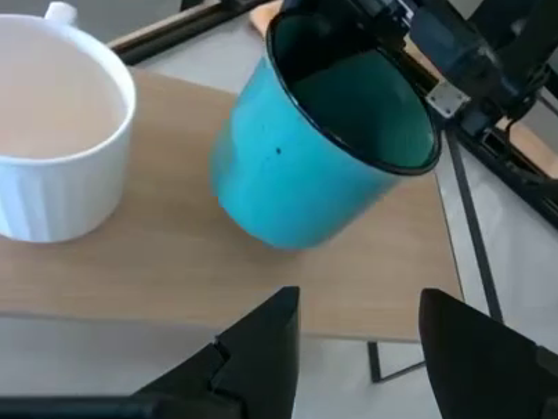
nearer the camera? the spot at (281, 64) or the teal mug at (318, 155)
The teal mug at (318, 155).
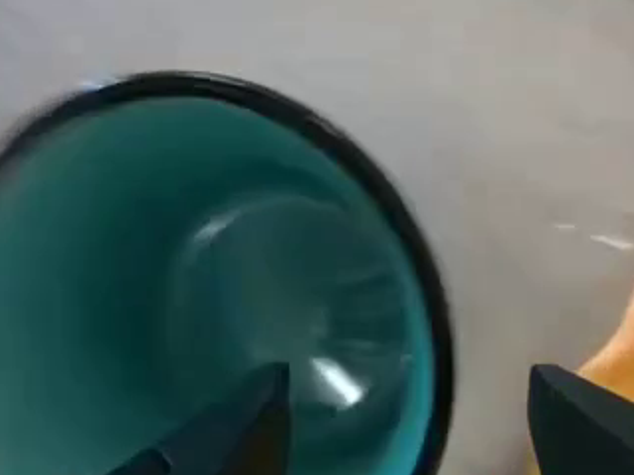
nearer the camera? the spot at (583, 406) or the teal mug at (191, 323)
The spot at (583, 406).
